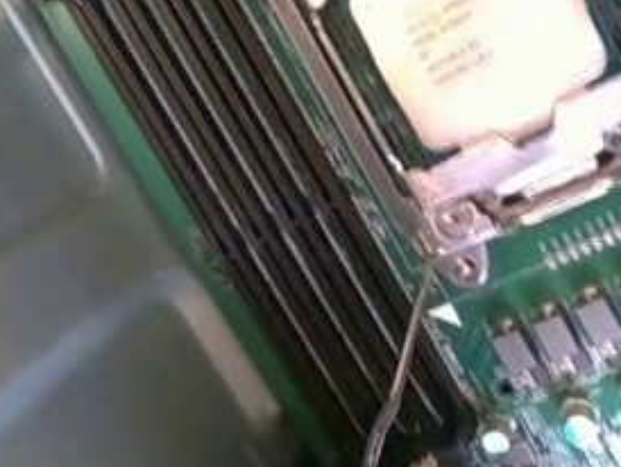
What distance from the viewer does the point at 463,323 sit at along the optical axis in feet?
0.688

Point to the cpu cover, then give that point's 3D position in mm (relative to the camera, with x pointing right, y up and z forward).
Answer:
(545, 155), at (49, 16, 183)

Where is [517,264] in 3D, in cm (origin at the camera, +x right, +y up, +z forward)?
(4.7, -0.7, 20.0)

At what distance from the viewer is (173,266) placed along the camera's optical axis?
0.225 meters

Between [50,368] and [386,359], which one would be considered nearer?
[50,368]

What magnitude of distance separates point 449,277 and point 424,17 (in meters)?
0.060

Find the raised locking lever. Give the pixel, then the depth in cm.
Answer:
[400,357], 21.6 cm

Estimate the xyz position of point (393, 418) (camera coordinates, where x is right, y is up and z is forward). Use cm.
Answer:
(2.1, -4.6, 22.0)

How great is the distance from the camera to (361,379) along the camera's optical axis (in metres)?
0.221

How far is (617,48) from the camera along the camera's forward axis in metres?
0.175

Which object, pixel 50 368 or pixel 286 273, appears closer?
pixel 50 368

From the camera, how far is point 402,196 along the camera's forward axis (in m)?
0.202

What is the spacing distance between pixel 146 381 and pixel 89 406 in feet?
0.067

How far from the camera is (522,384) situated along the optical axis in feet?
0.688

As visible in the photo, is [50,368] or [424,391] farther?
[424,391]

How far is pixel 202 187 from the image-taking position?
214mm

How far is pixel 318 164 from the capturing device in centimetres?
20.3

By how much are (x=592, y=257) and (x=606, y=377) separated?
0.030 m

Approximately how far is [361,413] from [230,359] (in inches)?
1.44
